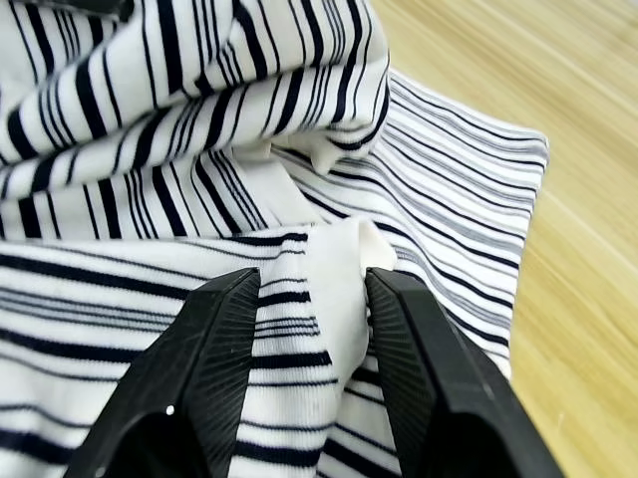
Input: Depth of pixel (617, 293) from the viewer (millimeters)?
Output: about 136 millimetres
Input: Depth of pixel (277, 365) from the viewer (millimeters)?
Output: about 84 millimetres
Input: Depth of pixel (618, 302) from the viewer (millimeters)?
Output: about 133 millimetres
